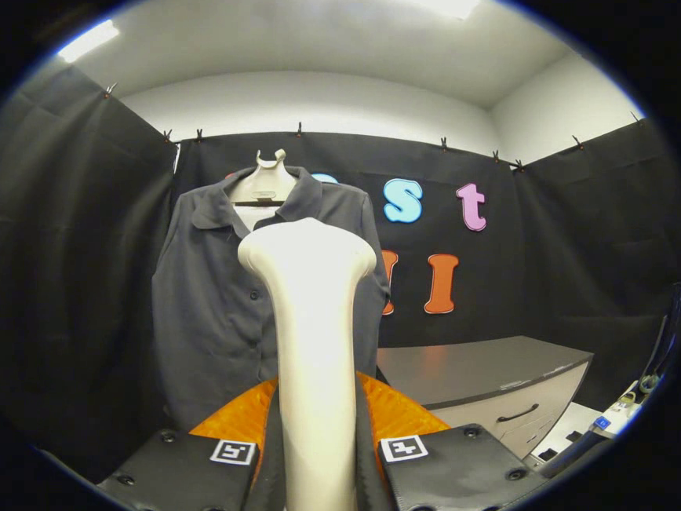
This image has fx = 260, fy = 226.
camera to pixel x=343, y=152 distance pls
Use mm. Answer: around 1295 mm
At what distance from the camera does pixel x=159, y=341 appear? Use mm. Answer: around 370 mm
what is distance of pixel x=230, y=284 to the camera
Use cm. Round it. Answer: around 44 cm
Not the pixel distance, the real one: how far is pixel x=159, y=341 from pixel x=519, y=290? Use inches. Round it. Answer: around 67 in
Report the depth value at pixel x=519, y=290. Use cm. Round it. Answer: around 129 cm
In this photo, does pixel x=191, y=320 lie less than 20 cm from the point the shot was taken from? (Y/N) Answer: N
